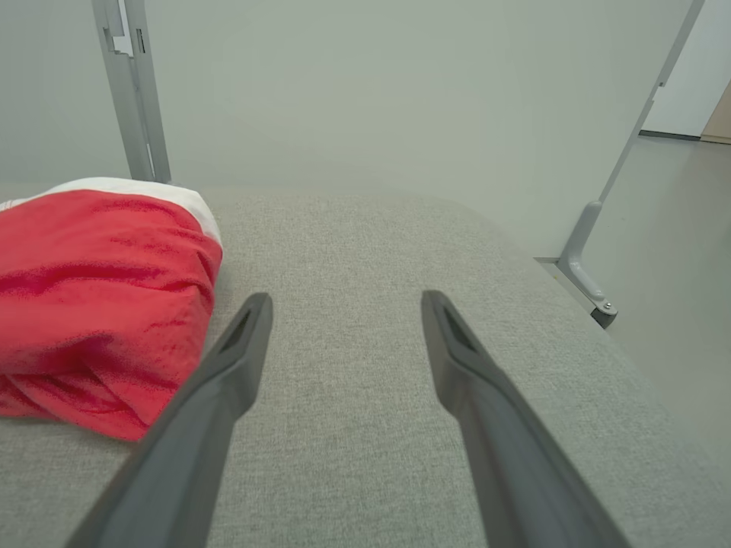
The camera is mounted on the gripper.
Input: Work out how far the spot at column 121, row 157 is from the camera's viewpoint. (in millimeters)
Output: Somewhere near 615 mm.
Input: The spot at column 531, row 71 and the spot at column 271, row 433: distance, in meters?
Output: About 0.771 m.
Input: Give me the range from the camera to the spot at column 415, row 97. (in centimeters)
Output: Depth: 68.0 cm.
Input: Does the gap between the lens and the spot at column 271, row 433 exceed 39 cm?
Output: No.
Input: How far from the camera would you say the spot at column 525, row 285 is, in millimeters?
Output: 340 mm or so.
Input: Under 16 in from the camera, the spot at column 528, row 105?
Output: No.
